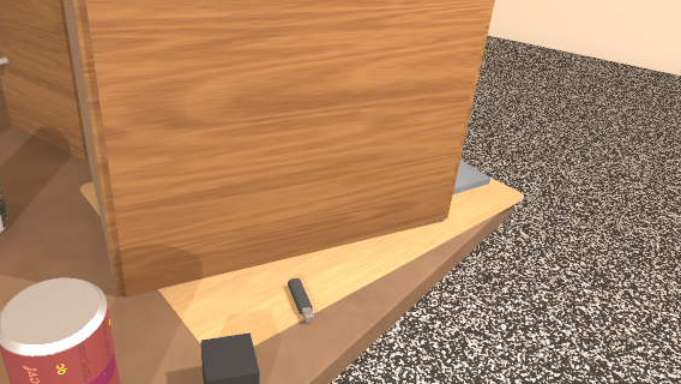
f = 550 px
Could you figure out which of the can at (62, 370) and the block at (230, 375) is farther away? The block
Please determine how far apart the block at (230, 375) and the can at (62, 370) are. 125 mm
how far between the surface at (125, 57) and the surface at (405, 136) 293 mm
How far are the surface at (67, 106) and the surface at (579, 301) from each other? 1359 mm
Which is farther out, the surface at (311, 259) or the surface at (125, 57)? The surface at (311, 259)
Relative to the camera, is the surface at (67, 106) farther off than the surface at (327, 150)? Yes
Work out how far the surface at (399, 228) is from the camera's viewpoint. 643 mm
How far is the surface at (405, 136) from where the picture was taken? 575 mm
